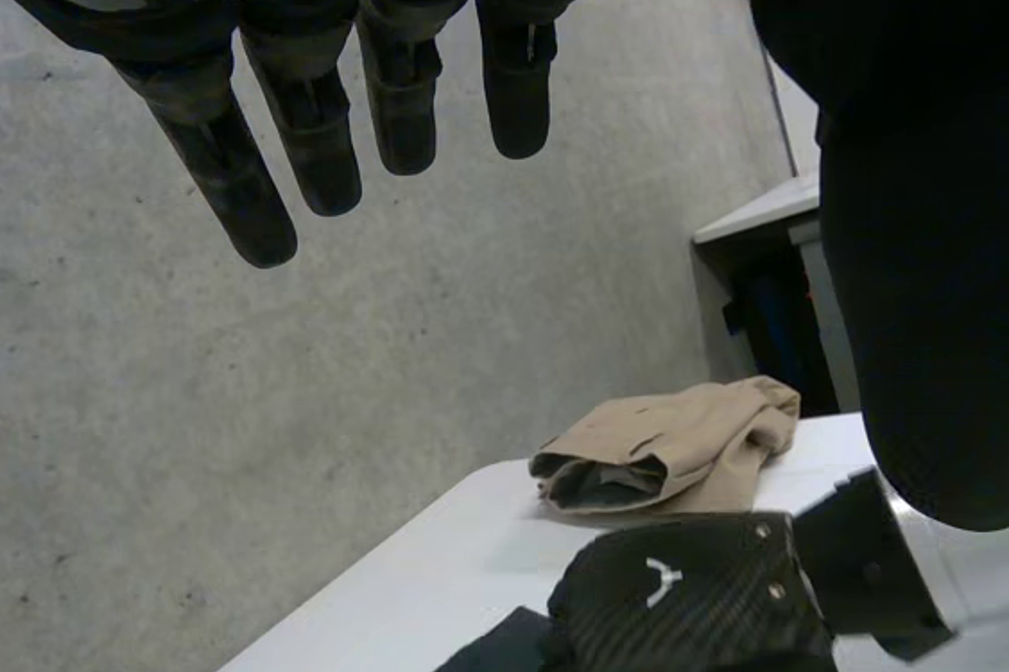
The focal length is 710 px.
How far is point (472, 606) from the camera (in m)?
0.609
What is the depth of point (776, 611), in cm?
25.8
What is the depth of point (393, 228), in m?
0.949
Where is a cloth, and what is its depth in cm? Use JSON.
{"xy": [690, 450], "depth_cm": 59.5}
